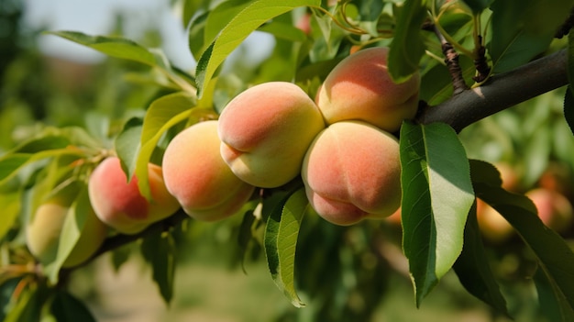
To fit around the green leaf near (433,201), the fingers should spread 4.3 centimetres.
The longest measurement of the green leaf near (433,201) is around 10.8 centimetres.
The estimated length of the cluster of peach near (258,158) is 27.2 centimetres.
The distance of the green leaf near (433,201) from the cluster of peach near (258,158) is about 12.9 centimetres.
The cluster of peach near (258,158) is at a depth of 57.6 centimetres.
